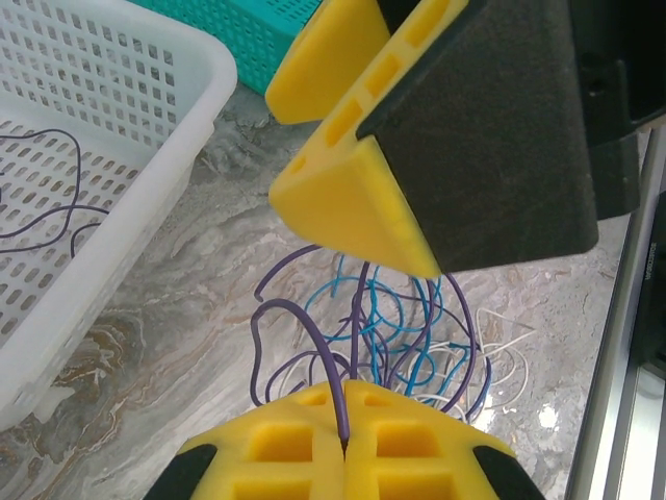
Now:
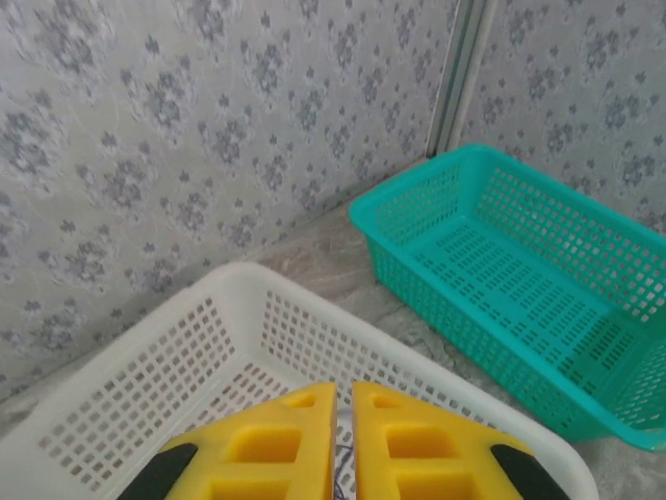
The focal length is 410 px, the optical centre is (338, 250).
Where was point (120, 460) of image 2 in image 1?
out of view
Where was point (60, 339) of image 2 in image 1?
out of view
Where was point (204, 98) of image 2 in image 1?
out of view
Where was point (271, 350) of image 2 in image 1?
out of view
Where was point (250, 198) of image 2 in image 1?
out of view
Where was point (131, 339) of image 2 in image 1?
out of view
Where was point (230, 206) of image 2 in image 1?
out of view
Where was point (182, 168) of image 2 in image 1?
out of view
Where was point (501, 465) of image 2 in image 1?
on the gripper
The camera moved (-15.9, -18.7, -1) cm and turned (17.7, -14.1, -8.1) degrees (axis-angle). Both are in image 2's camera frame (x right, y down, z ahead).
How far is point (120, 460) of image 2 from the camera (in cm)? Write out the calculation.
Same point in image 1: out of view, so can't triangulate
Depth ≈ 35.1 cm
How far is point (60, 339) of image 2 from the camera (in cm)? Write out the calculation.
Same point in image 1: out of view, so can't triangulate
Depth ≈ 41.9 cm
